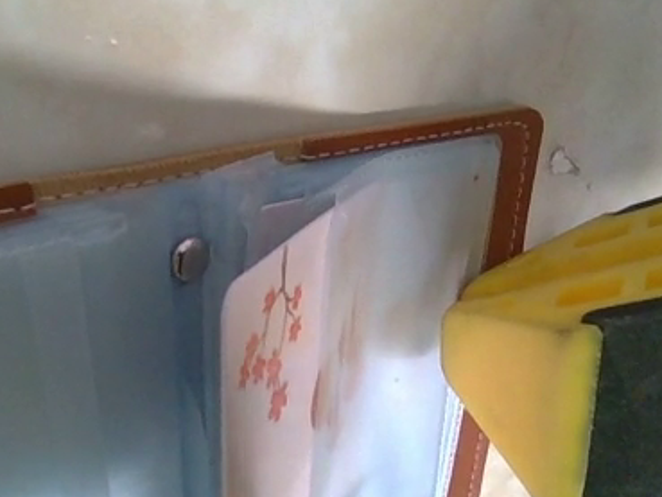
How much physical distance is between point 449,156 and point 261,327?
0.054 metres

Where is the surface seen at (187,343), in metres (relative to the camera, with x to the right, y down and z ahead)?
(-0.023, 0.015, 0.109)

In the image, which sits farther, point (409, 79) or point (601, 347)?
point (409, 79)

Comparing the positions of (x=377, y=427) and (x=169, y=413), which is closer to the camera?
(x=169, y=413)

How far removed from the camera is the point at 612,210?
18.2 cm

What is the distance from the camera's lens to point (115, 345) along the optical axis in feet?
0.328

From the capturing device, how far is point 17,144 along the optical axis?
86mm

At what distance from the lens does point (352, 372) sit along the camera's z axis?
0.129 meters

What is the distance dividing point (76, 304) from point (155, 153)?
0.079 feet

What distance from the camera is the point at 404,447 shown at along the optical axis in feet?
0.495

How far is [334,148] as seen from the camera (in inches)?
4.60

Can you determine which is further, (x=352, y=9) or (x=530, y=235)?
(x=530, y=235)

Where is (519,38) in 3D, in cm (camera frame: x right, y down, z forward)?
(3.4, -3.8, 14.0)

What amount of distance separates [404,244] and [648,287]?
3.9 centimetres

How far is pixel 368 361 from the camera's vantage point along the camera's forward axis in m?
0.132

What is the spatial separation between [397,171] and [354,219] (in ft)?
0.042

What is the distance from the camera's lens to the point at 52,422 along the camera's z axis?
97 mm
